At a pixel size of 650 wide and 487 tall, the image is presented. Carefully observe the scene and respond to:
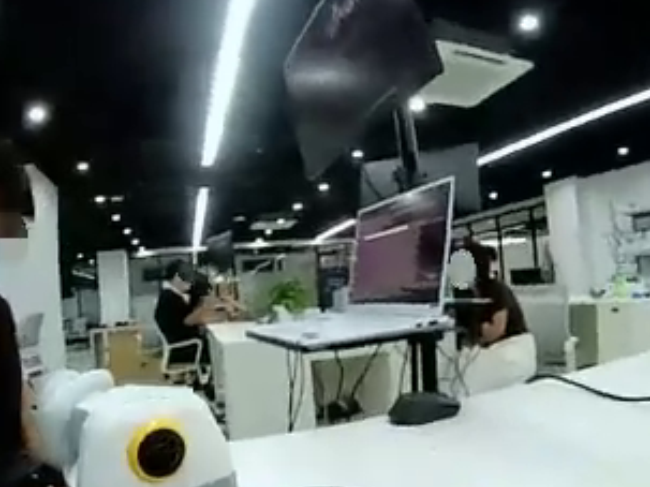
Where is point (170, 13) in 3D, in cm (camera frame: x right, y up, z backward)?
(-103.0, 162.8, -272.1)

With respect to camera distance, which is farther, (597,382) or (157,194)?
(157,194)

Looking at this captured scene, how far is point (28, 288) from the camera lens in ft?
12.727

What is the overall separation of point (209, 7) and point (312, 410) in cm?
261.5

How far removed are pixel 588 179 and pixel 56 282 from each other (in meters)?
6.800

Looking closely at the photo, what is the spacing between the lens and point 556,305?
2.443 meters

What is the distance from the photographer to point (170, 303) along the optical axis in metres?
3.519

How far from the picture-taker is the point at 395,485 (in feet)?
1.142

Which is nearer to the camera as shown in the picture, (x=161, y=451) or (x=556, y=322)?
(x=161, y=451)

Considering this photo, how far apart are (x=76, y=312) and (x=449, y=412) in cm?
612.1

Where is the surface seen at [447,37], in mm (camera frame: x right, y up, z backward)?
(779, 1383, -2696)

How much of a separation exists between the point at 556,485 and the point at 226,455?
286mm

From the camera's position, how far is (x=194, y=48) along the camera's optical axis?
3.189m

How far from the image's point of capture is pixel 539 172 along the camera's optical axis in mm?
5437

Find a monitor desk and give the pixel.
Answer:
[374, 322]

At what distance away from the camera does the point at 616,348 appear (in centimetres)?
286.8

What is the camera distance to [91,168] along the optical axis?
5081 millimetres

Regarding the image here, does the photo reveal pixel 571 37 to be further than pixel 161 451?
Yes
